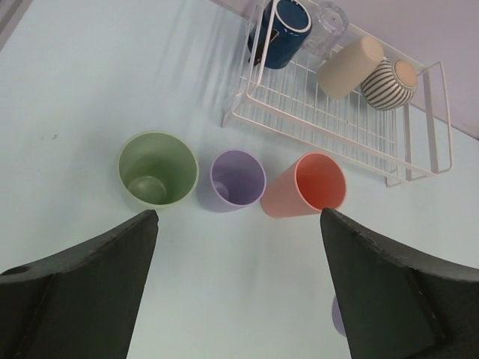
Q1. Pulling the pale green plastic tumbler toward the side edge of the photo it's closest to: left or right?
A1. Left

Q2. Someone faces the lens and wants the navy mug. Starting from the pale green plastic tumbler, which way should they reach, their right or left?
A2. Left

